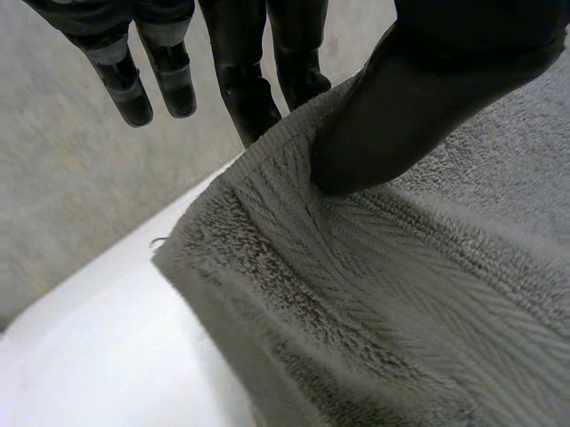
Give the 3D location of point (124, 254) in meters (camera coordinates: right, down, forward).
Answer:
(-0.253, 0.060, 0.545)

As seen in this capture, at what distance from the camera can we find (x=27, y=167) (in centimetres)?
51.9

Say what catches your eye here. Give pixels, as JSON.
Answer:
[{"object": "towel", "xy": [401, 302]}]

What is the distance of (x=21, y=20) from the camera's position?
0.47 m

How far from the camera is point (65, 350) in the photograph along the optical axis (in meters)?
0.40

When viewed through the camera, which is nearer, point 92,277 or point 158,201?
point 92,277

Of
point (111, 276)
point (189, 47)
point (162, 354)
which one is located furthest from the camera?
point (189, 47)

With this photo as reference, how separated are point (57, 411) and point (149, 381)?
109 millimetres

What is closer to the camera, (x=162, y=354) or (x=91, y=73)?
(x=162, y=354)

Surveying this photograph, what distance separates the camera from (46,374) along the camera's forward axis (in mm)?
379

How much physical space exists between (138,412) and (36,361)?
0.23m

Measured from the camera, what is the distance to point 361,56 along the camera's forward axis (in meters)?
0.75

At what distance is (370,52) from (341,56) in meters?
0.08

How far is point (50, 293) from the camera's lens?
22.45 inches

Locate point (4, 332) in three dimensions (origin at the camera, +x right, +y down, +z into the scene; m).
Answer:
(-0.434, 0.179, 0.535)

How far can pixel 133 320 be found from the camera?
378 millimetres

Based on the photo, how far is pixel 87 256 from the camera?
0.59 m

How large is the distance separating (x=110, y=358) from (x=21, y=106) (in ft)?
1.29
